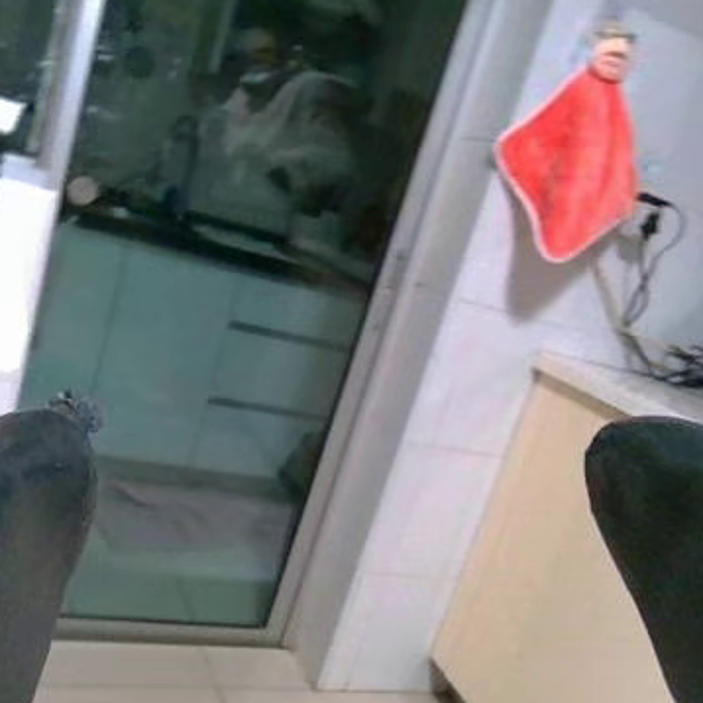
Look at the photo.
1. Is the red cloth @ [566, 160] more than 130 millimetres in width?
yes
